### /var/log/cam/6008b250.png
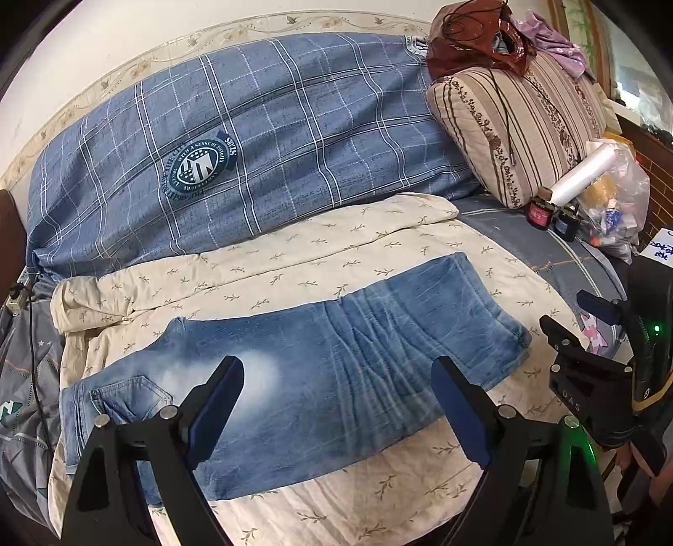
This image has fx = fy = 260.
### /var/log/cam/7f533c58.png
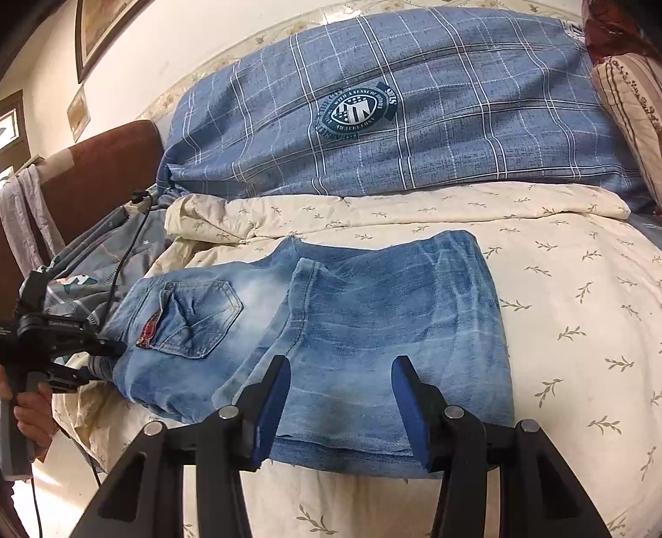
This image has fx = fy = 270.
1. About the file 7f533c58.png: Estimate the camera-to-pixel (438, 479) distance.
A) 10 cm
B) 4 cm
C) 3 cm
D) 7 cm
A) 10 cm
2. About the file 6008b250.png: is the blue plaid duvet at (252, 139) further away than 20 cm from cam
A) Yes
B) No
A) Yes
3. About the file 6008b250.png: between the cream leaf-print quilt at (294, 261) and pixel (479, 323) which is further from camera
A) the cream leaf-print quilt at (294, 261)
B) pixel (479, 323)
A) the cream leaf-print quilt at (294, 261)
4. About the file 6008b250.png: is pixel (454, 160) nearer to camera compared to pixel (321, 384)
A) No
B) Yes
A) No
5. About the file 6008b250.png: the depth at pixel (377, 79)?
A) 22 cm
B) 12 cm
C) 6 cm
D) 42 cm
D) 42 cm
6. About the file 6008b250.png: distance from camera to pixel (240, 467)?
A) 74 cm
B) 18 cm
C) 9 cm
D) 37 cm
B) 18 cm
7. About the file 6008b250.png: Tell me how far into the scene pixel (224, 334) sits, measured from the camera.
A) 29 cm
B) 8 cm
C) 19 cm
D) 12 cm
A) 29 cm
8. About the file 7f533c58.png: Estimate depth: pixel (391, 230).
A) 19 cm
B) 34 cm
B) 34 cm
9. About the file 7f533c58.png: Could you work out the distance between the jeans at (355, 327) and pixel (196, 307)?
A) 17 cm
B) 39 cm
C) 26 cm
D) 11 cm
A) 17 cm
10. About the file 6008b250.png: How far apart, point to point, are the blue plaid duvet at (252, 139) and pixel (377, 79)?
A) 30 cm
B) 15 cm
A) 30 cm
